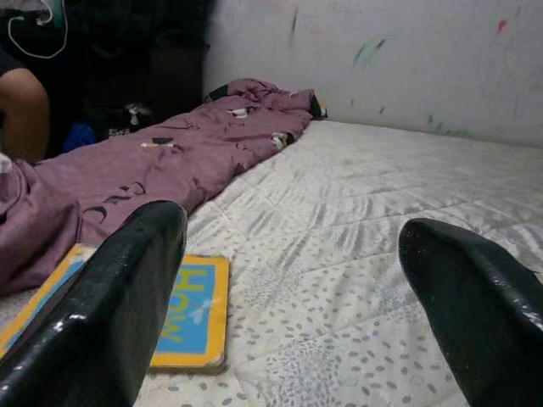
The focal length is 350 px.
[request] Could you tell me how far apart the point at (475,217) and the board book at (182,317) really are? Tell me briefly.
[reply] approx 55.5 centimetres
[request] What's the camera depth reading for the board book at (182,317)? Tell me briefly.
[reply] 34.9 centimetres.
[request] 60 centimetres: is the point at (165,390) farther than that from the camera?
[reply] No
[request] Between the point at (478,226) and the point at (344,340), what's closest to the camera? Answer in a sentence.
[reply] The closer one is the point at (344,340).
